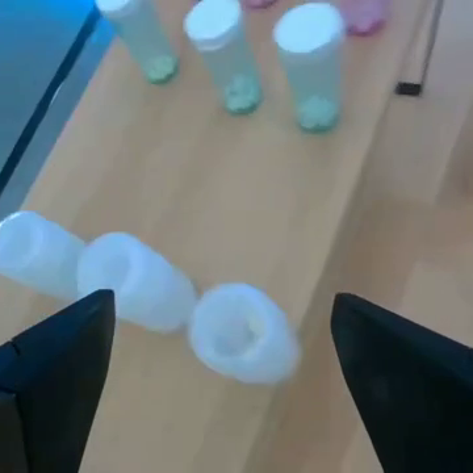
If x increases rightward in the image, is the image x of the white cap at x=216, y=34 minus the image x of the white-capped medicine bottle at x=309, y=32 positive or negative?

Negative.

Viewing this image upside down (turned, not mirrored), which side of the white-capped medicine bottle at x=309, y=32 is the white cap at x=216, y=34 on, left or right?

Right.

